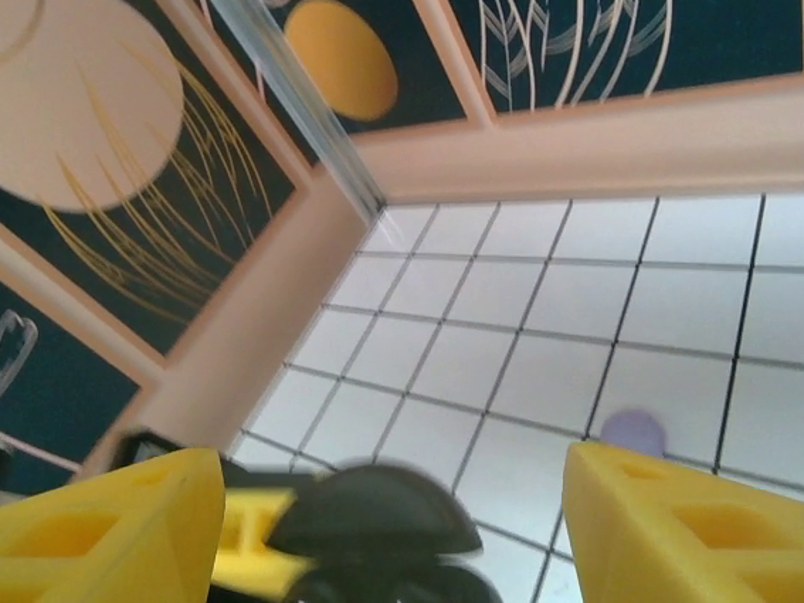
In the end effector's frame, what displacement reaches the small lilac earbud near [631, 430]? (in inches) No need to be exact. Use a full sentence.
The hand-frame displacement from the fingertips to the small lilac earbud near [631, 430] is 8in right, 10in down and 11in forward.
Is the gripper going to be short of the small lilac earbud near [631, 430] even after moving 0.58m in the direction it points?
no
